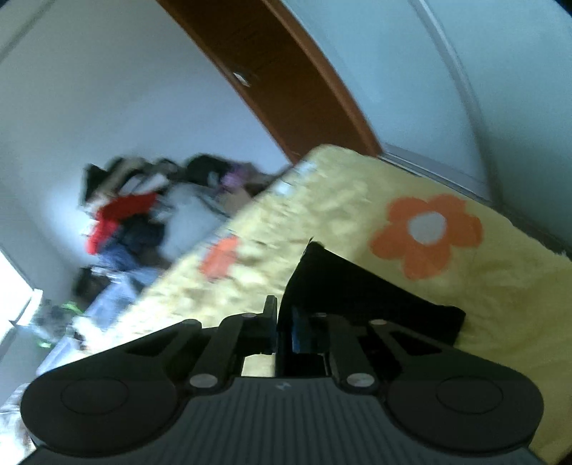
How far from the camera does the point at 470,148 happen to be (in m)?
0.54

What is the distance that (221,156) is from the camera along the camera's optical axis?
2136 millimetres

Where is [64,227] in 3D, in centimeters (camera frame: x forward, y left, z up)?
(211.4, 235.6, 13.1)

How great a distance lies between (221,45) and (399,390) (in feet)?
7.57

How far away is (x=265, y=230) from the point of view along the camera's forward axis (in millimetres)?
357

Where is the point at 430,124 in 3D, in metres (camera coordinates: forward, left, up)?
(0.659, -0.433, 0.346)

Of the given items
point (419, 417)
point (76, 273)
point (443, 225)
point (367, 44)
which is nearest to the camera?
point (419, 417)

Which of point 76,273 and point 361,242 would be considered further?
point 76,273

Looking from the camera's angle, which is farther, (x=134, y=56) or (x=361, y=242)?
(x=134, y=56)

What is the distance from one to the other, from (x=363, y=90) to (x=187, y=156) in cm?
163.2

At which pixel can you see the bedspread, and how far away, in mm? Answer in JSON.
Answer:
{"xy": [501, 286], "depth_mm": 124}

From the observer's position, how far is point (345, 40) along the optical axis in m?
0.71

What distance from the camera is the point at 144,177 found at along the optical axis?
176.4 centimetres

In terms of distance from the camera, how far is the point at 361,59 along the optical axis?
0.73m

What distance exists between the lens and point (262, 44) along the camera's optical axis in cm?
169.8

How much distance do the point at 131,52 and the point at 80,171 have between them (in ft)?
3.89

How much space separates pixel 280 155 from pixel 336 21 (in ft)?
5.17

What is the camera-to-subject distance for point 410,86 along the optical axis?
611mm

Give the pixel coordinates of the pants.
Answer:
(357,293)
